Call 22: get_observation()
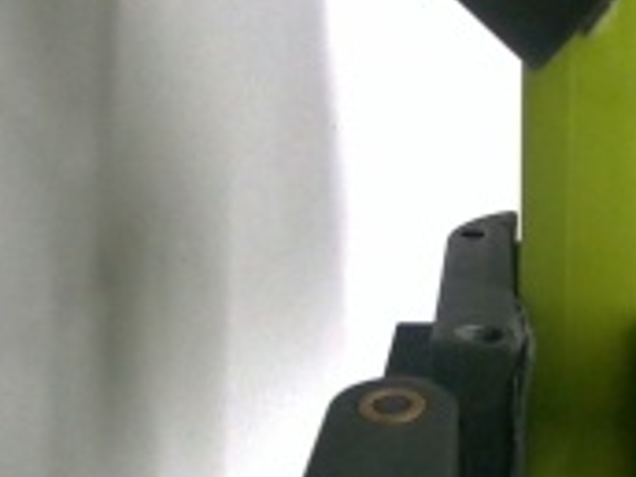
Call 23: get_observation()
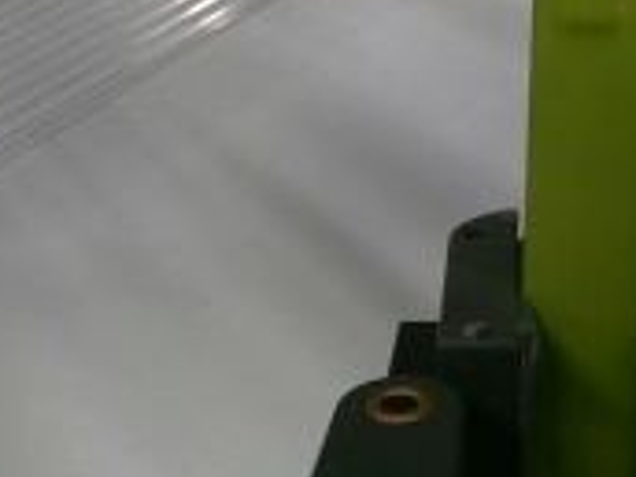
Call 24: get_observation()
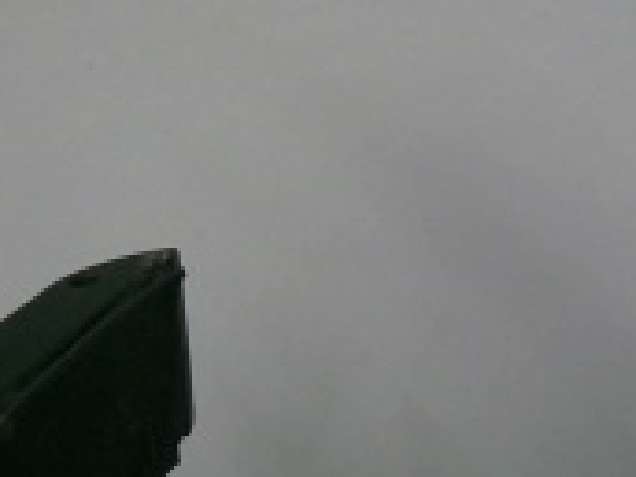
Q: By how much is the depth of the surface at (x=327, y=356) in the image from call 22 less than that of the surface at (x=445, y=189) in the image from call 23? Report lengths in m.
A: 0.036m
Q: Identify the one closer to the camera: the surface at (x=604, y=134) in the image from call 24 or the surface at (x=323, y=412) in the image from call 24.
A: The surface at (x=323, y=412) in the image from call 24
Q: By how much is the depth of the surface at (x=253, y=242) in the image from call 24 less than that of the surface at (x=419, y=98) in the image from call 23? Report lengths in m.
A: 0.101m
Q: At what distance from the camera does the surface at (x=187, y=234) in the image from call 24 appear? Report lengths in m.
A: 0.167m
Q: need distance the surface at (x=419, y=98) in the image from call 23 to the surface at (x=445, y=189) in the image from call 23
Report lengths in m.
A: 0.043m
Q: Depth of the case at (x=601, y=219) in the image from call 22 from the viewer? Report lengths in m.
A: 0.076m
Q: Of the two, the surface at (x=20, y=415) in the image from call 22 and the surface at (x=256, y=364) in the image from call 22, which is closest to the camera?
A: The surface at (x=20, y=415) in the image from call 22
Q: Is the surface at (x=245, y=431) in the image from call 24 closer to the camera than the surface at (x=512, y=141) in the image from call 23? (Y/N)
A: Y
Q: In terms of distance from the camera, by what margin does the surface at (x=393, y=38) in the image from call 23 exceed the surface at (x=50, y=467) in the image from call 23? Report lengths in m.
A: 0.077m
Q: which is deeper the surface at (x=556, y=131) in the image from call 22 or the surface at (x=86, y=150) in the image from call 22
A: The surface at (x=86, y=150) in the image from call 22
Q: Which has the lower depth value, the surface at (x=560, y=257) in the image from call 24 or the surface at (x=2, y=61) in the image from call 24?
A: The surface at (x=560, y=257) in the image from call 24
